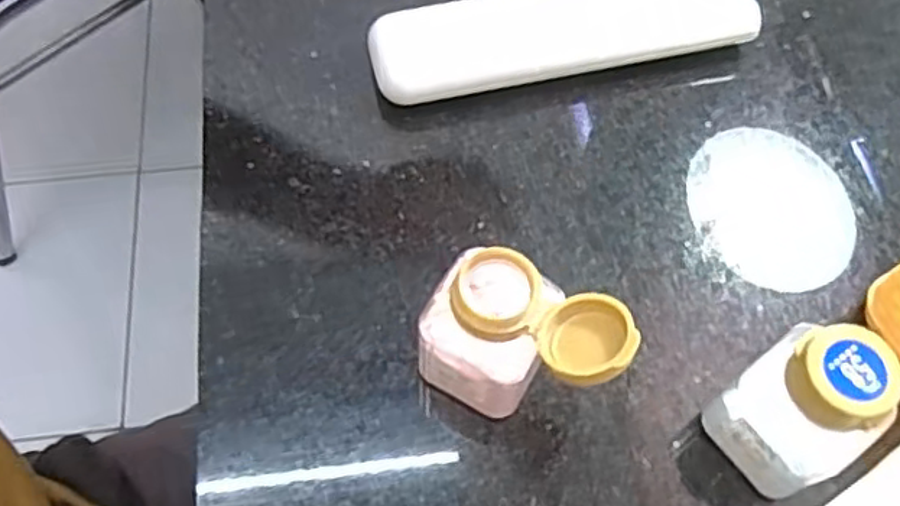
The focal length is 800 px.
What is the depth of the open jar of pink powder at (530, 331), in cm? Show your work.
Opposite edges: (440, 284), (625, 372)
True size: about 7.1 cm
Size in the image = sqrt((625 - 440)^2 + (372 - 284)^2) = 205 px
Depth = focal length * true size / size in the image = 800 * 7.1 / 205 = 27.7 cm
